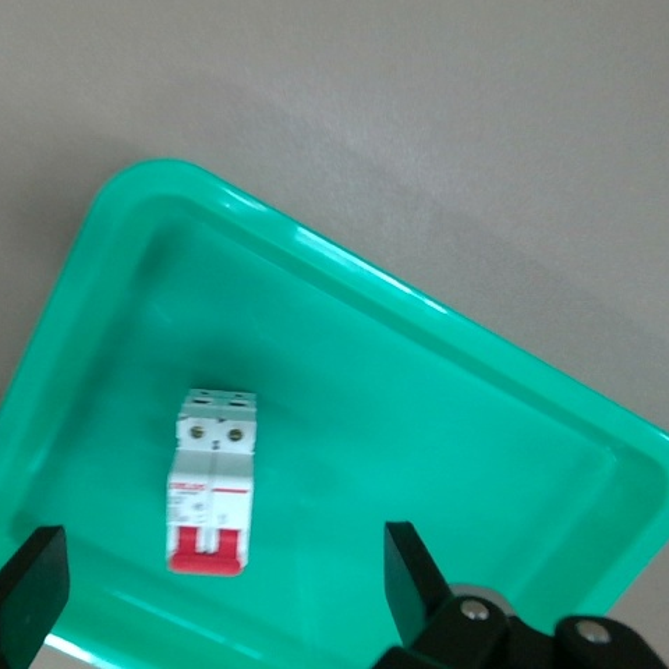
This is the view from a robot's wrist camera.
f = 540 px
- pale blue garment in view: No.
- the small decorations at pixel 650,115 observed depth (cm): Can't see any small decorations.
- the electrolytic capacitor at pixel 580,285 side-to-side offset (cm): Not in this picture.
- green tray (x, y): 439,420
